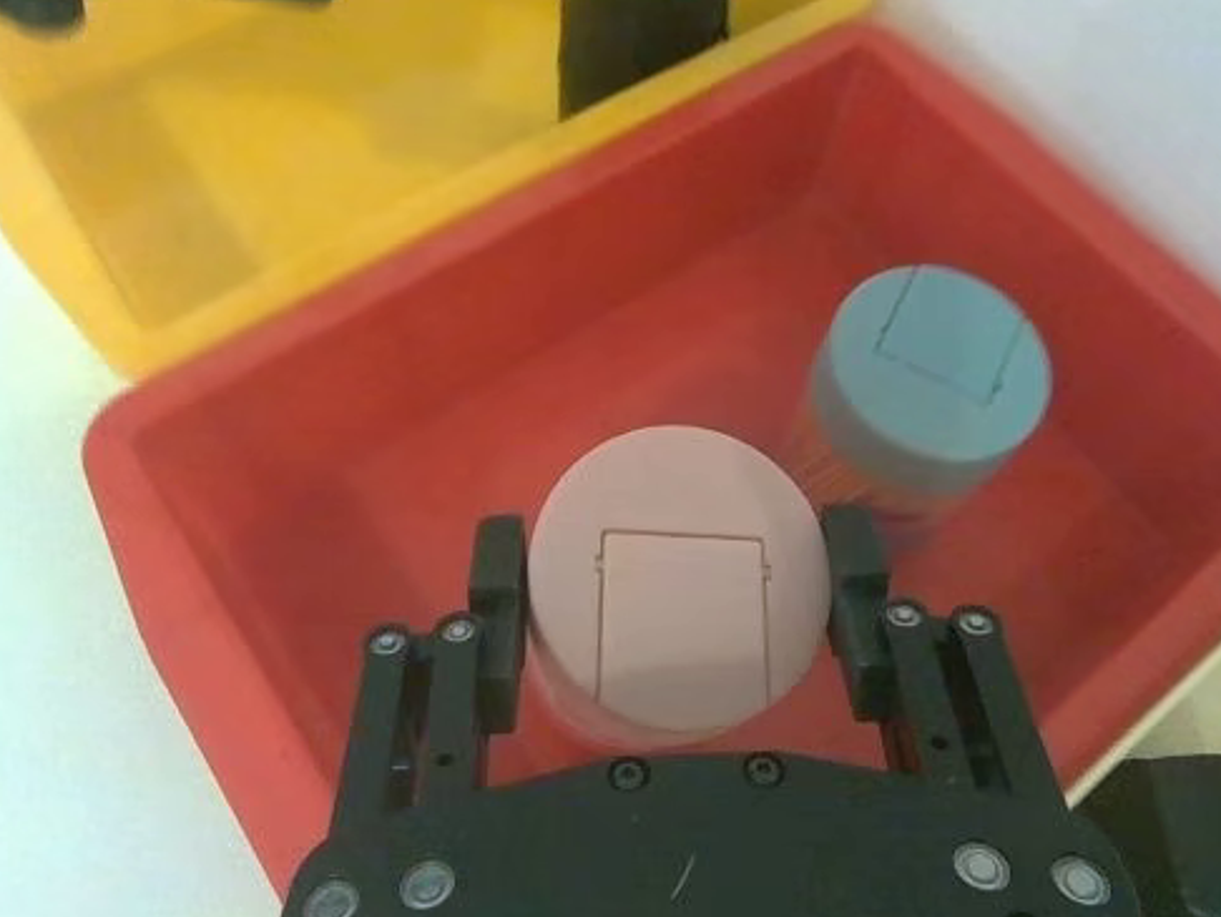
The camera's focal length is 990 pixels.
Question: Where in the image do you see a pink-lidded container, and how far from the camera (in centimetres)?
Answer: (672, 606), 15.8 centimetres

